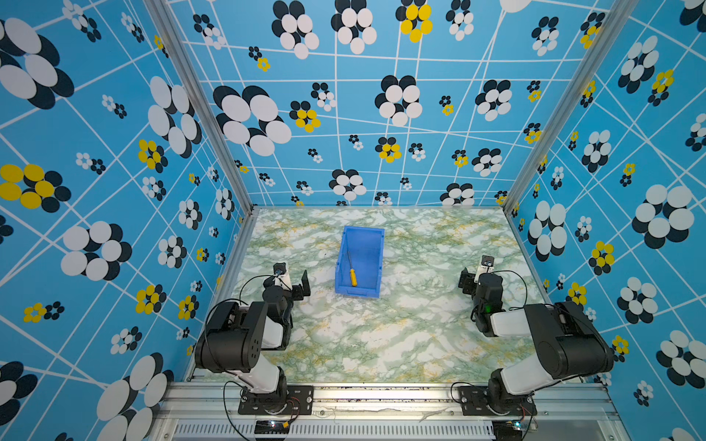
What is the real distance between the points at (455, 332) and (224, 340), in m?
0.690
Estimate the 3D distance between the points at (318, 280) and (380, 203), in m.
0.471
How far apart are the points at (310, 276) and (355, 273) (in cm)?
17.0
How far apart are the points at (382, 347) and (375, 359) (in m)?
0.043
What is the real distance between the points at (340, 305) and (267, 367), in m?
0.349
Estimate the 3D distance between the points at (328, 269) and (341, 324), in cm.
21.6
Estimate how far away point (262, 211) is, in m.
1.220
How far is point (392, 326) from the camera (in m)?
0.888
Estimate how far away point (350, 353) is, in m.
0.835
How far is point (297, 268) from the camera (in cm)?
103.1
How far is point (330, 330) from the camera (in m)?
0.880
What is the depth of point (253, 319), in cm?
50.0
